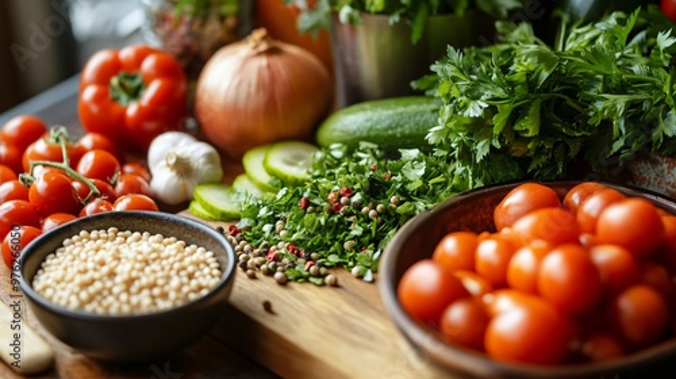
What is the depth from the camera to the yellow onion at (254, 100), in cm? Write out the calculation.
Opposite edges: (195, 92), (332, 92)
True span parallel to the image plane ≈ 9.0 cm
Span in the image = 332 - 195 = 137 px
Focal length ≈ 1370 px
Depth = focal length × true span / span in the image = 1370 × 9.0 / 137 = 90.0 cm
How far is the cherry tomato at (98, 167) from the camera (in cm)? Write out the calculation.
Opposite edges: (82, 156), (115, 173)
True span parallel to the image plane ≈ 2.3 cm
Span in the image = √((115 - 82)² + (173 - 156)²) = 37 px
Depth = focal length × true span / span in the image = 1370 × 2.3 / 37 = 85.2 cm
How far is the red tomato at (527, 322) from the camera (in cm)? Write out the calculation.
Opposite edges: (486, 327), (572, 327)
True span parallel to the image plane ≈ 3.9 cm
Span in the image = 572 - 486 = 86 px
Depth = focal length × true span / span in the image = 1370 × 3.9 / 86 = 62.1 cm
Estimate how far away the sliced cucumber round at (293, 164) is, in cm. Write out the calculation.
Opposite edges: (264, 162), (312, 162)
True span parallel to the image plane ≈ 3.0 cm
Span in the image = 312 - 264 = 48 px
Depth = focal length × true span / span in the image = 1370 × 3.0 / 48 = 85.6 cm
